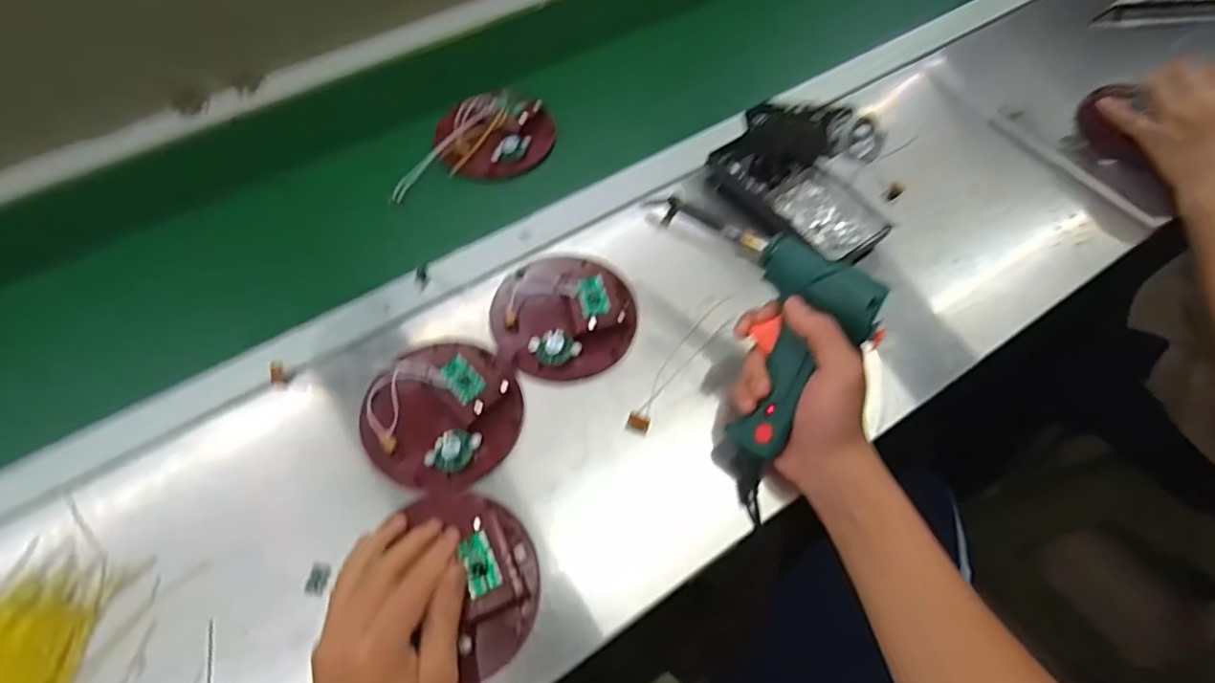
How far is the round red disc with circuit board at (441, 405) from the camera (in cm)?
44.0
